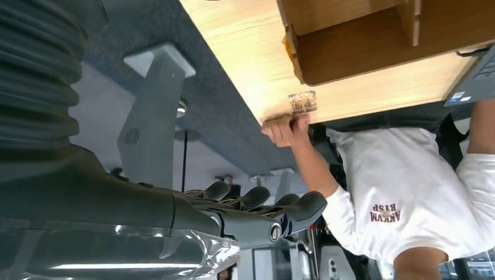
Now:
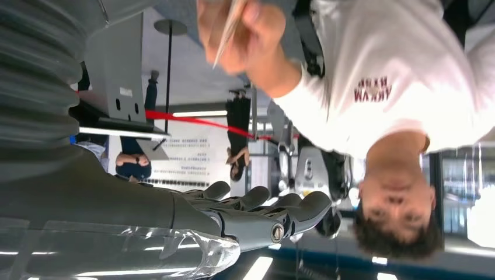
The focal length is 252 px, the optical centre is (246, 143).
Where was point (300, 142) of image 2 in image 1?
[319, 239]
